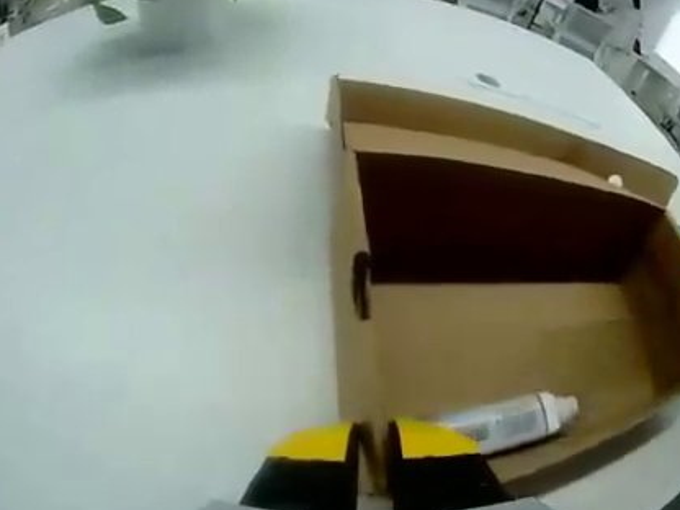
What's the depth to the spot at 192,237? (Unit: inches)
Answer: Approximately 9.1 inches.
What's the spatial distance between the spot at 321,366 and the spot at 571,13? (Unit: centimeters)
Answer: Approximately 335.5 centimeters.
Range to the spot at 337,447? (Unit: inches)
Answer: Approximately 3.4 inches.
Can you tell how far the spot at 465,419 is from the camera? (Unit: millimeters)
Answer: Approximately 154 millimeters.
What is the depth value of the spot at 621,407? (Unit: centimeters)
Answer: Approximately 18.5 centimeters.
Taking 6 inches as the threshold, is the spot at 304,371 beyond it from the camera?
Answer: Yes.
